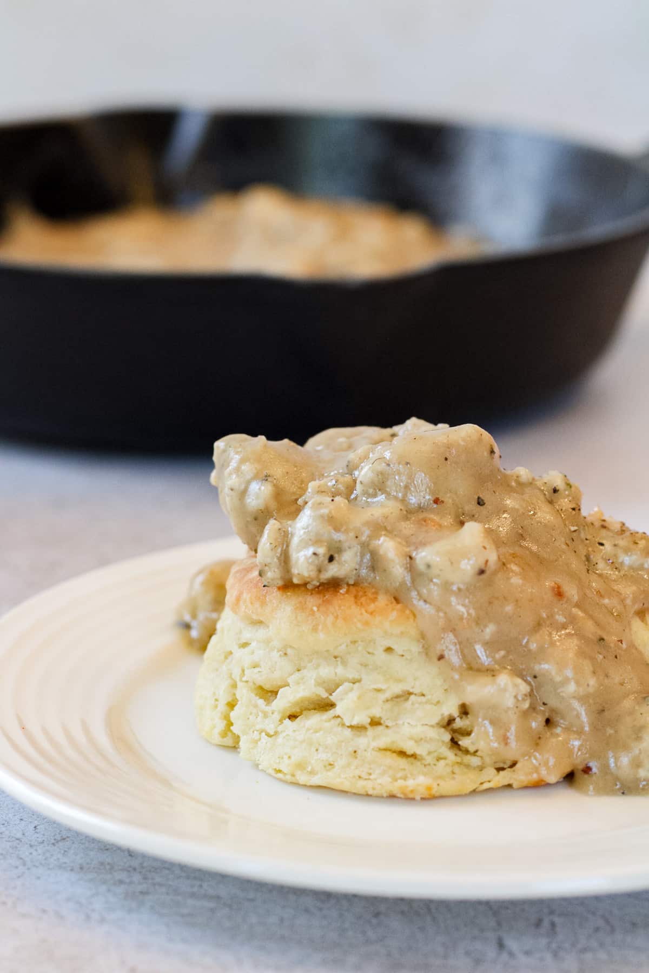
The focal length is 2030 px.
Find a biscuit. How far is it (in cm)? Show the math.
Location: (342, 695)
Edge pixels: (216, 633), (543, 782)
Size in pixels = sqrt((543 - 216)**2 + (782 - 633)**2) = 359 px
Physical size ~ 6.6 cm
Distance = focal length * physical size / size in pixels = 2030 * 6.6 / 359 = 37.3 cm
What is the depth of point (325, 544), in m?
0.369
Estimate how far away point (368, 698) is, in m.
0.373
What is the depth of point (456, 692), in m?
0.370
